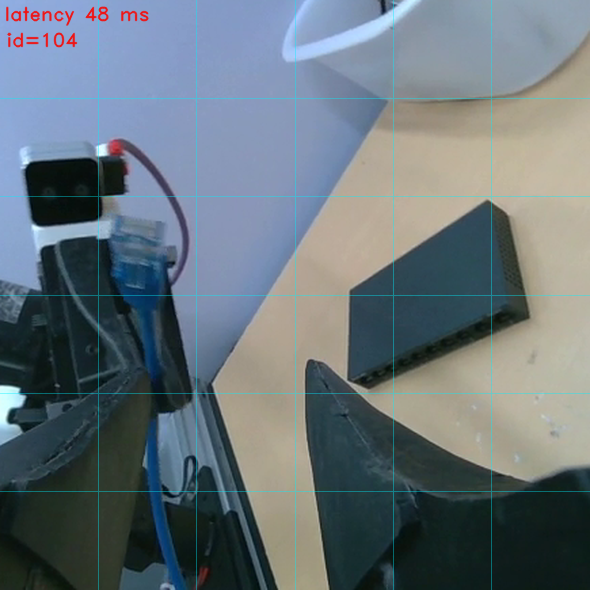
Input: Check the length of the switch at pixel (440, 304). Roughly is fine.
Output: 157 mm
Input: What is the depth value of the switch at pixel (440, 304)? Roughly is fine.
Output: 407 mm
